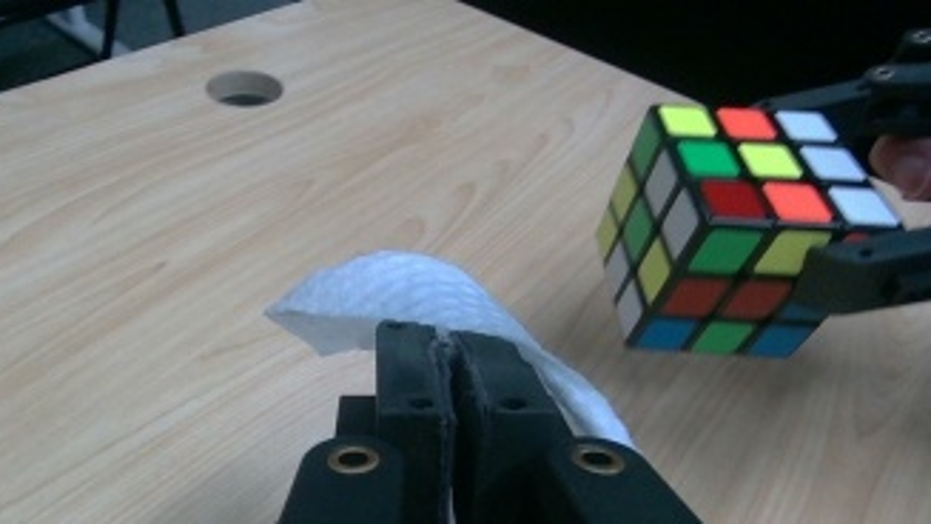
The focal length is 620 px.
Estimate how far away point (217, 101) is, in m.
0.39
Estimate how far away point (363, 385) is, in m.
0.25
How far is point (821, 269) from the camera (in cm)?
16.4
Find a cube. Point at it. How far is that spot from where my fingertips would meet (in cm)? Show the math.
Where the fingertips would meet: pixel (434, 383), depth: about 11.4 cm
Cube: pixel (744, 192), depth: about 16.5 cm
Ahead = object depth - fingertip depth = 16.5 - 11.4 = 5.1 cm
Right of the fingertips: about 8.8 cm
Down from the fingertips: about -4.8 cm
Total distance = sqrt(ahead^2 + right^2 + down^2) = sqrt(5.1^2 + 8.8^2 + (-4.8)^2) = 11.2 cm
